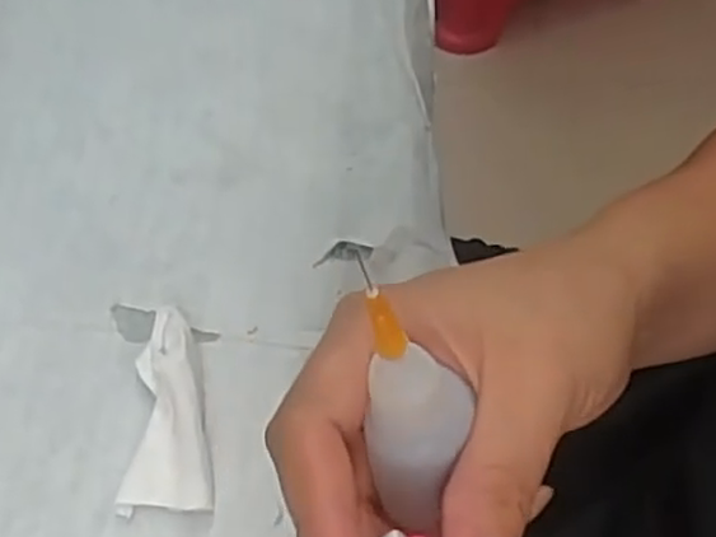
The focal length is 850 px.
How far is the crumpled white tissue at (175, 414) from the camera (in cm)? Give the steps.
Edge pixels: (162, 306), (171, 512)
Actual size ~ 6.8 cm
Size in pixels = sqrt((171 - 162)**2 + (512 - 306)**2) = 206 px
Distance = focal length * actual size / size in pixels = 850 * 6.8 / 206 = 28.1 cm
